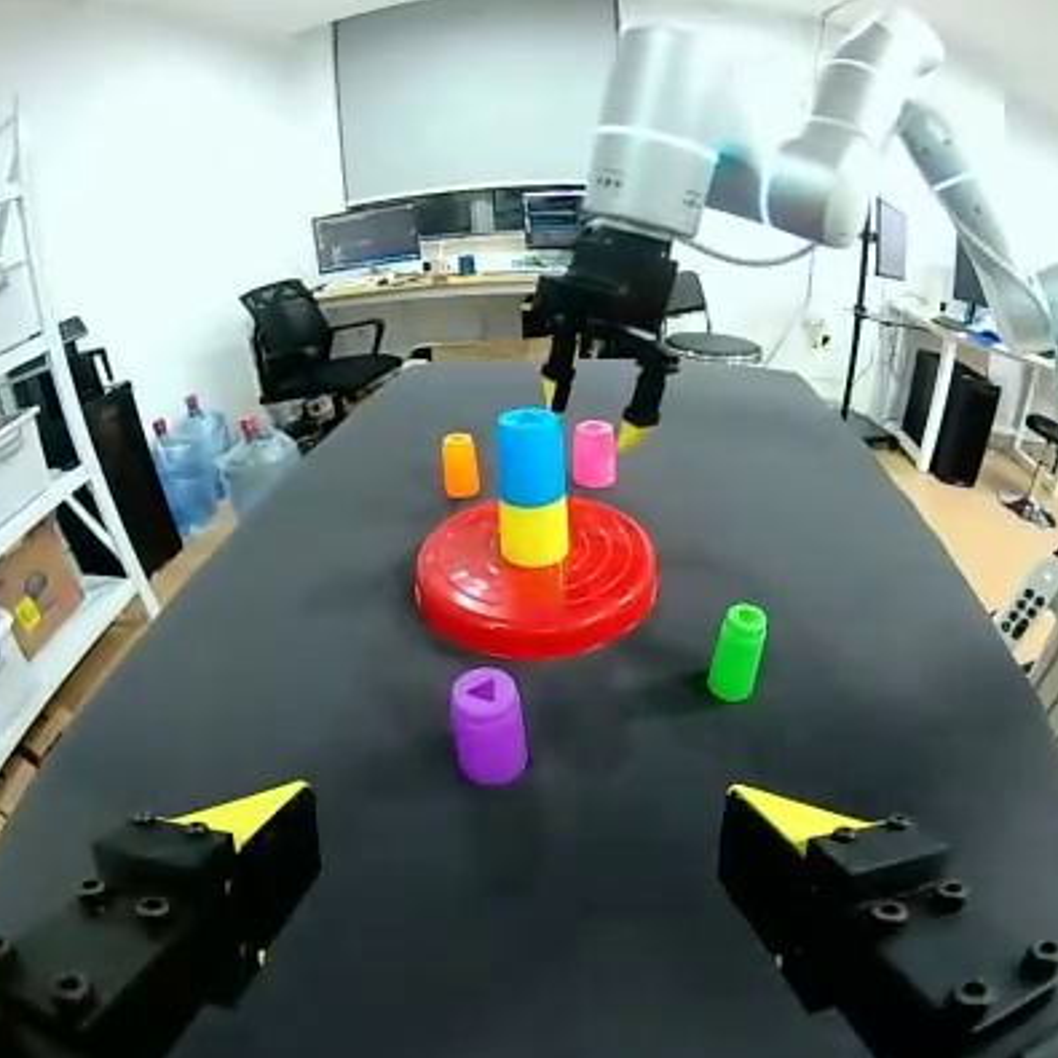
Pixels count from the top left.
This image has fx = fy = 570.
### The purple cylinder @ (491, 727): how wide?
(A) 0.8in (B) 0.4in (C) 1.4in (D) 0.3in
(C)

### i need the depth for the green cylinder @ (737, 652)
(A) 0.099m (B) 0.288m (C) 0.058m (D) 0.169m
(B)

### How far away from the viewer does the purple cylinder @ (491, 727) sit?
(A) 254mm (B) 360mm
(A)

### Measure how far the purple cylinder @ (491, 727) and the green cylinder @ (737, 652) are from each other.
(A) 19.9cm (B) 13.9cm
(B)

